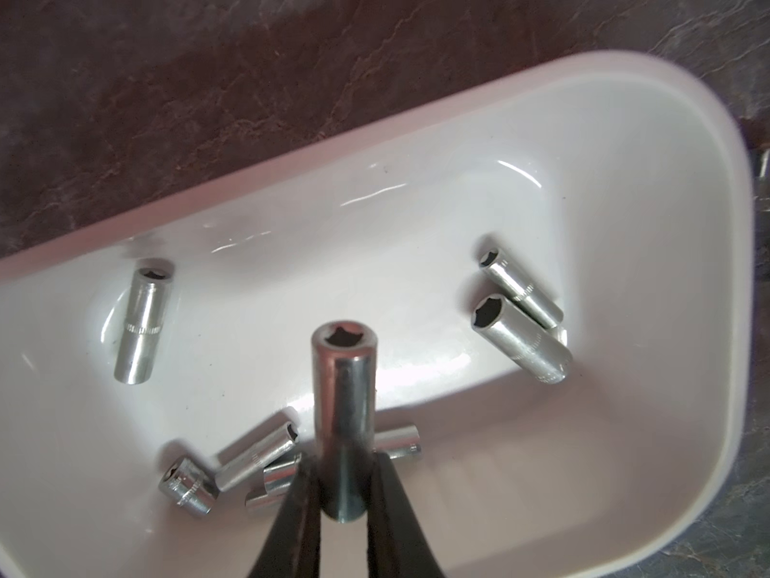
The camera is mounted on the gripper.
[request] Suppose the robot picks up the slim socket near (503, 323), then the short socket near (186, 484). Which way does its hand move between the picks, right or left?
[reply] left
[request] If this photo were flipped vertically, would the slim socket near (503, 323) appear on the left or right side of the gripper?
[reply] right
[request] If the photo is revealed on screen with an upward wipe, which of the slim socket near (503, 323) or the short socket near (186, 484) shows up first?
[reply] the short socket
